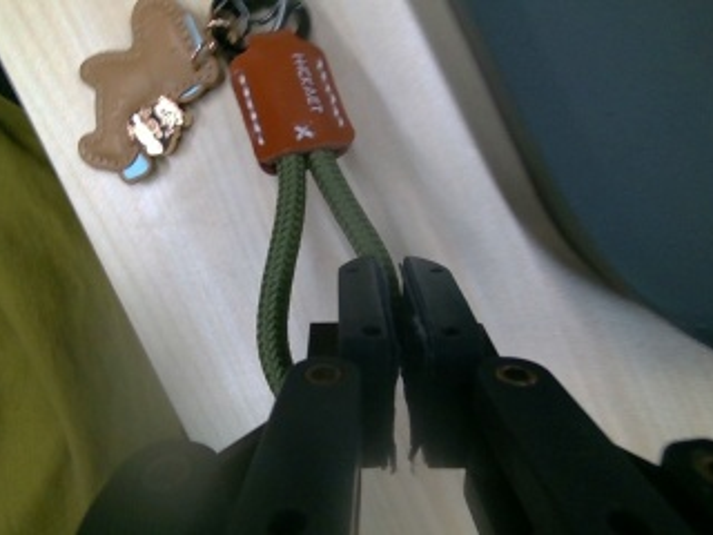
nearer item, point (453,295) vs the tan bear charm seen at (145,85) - point (453,295)
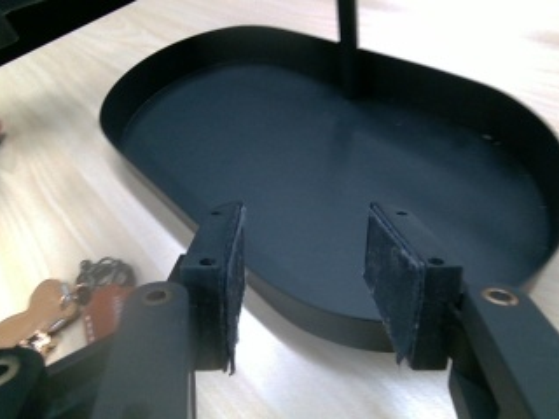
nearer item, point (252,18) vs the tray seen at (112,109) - the tray seen at (112,109)
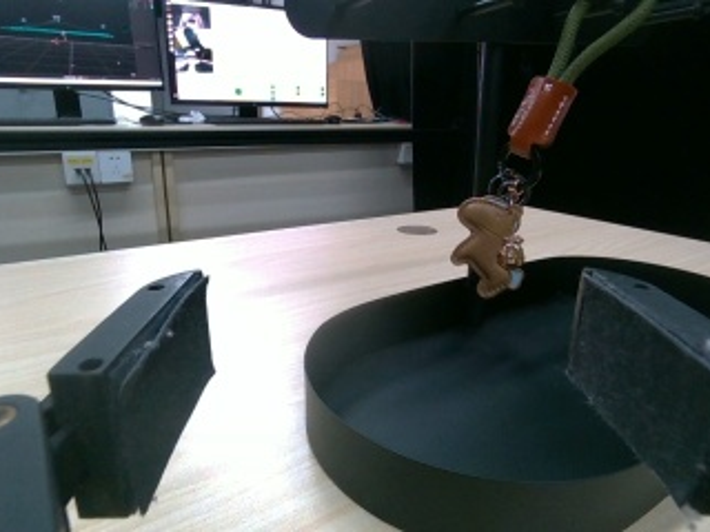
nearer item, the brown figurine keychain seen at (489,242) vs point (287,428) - point (287,428)
